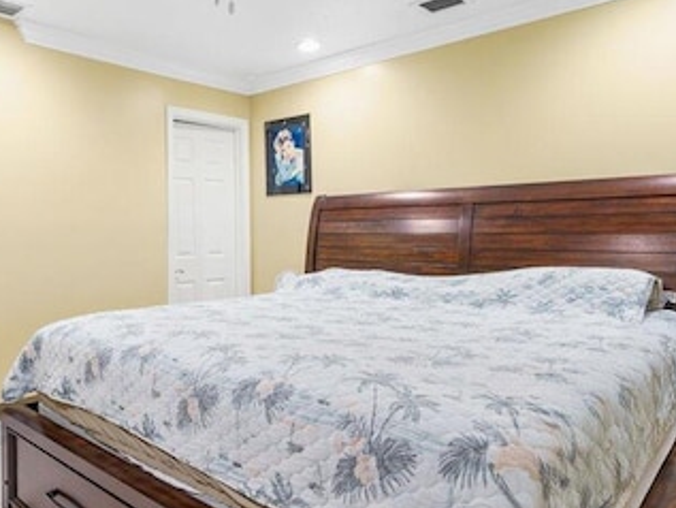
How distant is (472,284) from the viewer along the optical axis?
10.8 feet

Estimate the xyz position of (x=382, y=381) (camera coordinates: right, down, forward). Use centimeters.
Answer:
(10, 32, 155)

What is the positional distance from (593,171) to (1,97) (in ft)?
11.4

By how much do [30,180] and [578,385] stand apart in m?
3.14

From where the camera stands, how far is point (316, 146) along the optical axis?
15.1ft

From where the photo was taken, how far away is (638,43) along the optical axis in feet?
11.2

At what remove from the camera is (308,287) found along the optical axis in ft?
12.5

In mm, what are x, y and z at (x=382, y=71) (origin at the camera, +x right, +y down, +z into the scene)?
(285, -1312, 4256)

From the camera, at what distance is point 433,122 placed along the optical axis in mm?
4058

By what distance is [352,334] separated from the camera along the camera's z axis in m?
2.24

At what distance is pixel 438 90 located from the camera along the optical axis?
4.03 m

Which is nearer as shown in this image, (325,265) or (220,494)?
(220,494)

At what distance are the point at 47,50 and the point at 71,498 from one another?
2.79m

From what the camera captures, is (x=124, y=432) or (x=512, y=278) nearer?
(x=124, y=432)

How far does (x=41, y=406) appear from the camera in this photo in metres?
2.29

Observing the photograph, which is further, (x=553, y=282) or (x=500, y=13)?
(x=500, y=13)

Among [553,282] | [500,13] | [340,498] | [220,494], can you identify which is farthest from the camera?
[500,13]

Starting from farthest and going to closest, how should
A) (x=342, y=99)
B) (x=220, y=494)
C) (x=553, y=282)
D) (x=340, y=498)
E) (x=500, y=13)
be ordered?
(x=342, y=99) → (x=500, y=13) → (x=553, y=282) → (x=220, y=494) → (x=340, y=498)

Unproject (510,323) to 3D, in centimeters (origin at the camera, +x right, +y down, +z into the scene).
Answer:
(69, 29, 267)

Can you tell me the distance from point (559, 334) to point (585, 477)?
1.09m

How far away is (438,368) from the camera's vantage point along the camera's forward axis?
1.73 metres

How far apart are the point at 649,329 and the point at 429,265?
1411 mm

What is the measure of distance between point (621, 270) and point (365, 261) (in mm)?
1512
